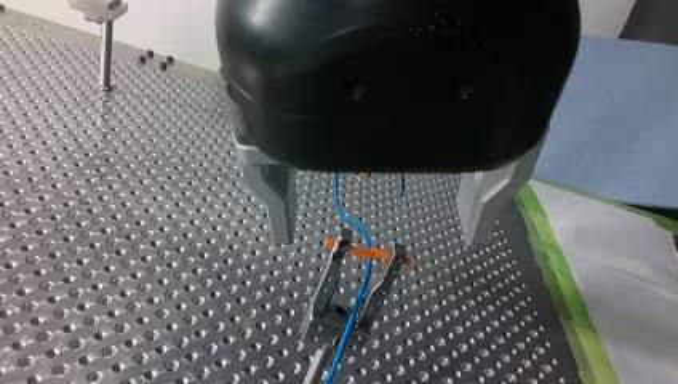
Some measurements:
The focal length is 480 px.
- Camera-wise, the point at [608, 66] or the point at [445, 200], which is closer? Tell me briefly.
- The point at [445, 200].
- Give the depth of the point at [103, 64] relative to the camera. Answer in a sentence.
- It's about 57.7cm away.
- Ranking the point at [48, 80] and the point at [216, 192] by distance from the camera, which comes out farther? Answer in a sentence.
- The point at [48, 80], it's more distant.
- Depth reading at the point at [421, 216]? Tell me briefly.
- Estimated at 57.4cm.
